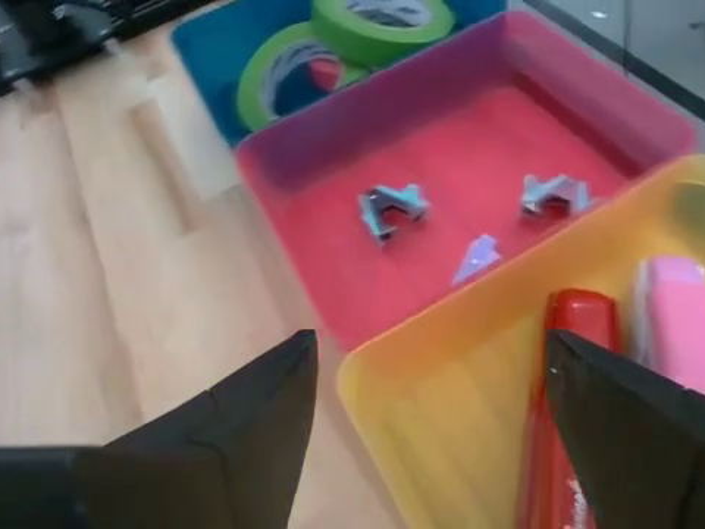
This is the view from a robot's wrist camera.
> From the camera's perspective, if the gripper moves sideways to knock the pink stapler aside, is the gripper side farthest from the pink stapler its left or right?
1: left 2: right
1
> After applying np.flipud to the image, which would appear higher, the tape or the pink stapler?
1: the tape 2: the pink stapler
2
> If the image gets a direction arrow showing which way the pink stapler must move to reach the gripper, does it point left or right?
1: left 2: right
1
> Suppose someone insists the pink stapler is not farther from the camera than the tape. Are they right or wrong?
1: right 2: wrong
1
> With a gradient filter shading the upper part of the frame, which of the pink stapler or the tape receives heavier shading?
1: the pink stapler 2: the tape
2
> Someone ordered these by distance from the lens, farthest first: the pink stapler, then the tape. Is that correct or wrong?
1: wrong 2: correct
1
